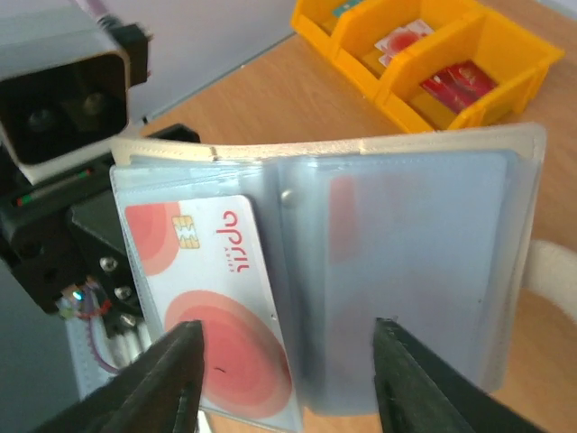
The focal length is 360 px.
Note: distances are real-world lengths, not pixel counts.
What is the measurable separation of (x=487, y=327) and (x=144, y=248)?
4.71 inches

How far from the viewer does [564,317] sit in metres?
0.350

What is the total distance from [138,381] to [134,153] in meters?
0.088

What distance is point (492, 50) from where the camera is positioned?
18.25 inches

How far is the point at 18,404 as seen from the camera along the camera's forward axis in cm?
43.9

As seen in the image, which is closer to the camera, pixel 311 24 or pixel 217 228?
pixel 217 228

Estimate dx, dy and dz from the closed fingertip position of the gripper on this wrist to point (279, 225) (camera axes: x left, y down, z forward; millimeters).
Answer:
(2, -30, 10)

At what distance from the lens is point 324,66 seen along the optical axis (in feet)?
1.919

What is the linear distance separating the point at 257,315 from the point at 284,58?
23.25 inches

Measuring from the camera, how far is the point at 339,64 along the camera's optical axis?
0.535 m

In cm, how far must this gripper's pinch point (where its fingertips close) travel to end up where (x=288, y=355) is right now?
2.4

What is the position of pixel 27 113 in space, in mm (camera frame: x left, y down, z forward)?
(82, -32, 111)

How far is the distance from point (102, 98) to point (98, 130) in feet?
0.051

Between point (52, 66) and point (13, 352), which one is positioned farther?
point (13, 352)

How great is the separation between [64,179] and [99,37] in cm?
6.8

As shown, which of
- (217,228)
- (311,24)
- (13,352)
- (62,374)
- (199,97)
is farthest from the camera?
(199,97)

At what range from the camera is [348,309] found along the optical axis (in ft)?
0.379

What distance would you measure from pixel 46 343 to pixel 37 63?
0.493 metres

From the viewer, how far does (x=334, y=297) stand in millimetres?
113

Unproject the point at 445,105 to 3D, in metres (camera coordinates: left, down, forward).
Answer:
(-0.211, -0.142, 0.465)

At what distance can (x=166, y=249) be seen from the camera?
0.373 ft

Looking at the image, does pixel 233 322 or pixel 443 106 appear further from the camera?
pixel 443 106

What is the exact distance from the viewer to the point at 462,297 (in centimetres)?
11.6

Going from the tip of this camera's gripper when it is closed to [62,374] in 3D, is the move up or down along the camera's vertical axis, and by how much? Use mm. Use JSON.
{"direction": "down", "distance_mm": 170}

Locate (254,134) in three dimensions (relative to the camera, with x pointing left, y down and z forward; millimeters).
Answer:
(49, -123, 553)

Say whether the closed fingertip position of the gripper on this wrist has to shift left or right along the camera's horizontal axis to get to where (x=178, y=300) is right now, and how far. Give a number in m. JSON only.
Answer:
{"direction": "left", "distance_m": 0.037}

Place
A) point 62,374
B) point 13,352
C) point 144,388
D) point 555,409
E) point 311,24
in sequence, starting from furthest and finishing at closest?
point 311,24, point 13,352, point 62,374, point 555,409, point 144,388
